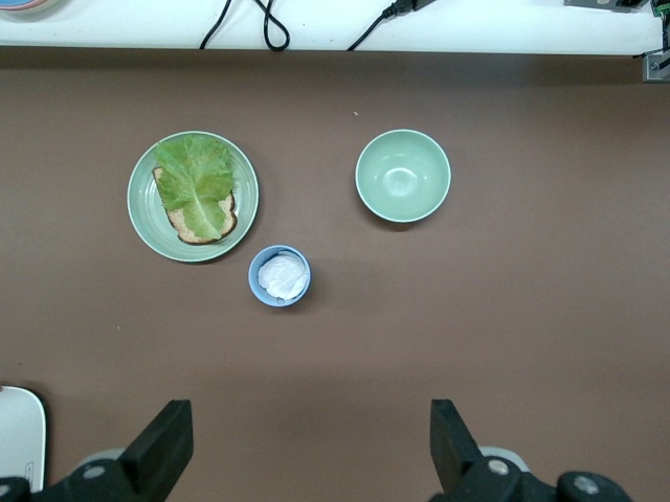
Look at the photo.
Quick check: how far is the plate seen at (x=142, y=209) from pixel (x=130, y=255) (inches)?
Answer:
I'd say 3.0 inches.
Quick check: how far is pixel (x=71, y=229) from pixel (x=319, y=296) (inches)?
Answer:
I'd say 15.9 inches.
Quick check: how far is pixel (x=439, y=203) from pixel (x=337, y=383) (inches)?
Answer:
I'd say 12.0 inches.
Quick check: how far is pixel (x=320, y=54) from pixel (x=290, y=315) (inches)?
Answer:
I'd say 16.4 inches.
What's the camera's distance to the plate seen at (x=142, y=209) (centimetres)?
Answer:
Around 61.4 centimetres.
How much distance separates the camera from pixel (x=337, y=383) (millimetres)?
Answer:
It's 611 millimetres away.
